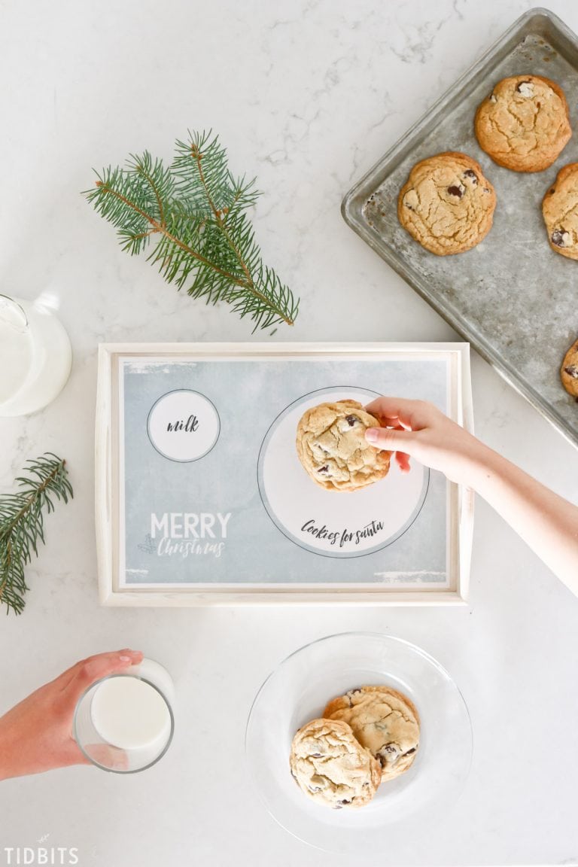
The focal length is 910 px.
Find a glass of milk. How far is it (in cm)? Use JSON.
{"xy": [126, 719], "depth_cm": 78.6}
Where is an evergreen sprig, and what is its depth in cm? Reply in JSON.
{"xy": [195, 228], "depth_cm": 78.8}
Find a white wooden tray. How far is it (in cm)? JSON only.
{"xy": [254, 486], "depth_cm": 81.8}
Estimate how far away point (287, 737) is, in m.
0.81
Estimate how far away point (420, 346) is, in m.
0.80
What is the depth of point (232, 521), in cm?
81.9
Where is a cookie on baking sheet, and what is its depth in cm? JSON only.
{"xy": [447, 204], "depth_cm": 79.0}
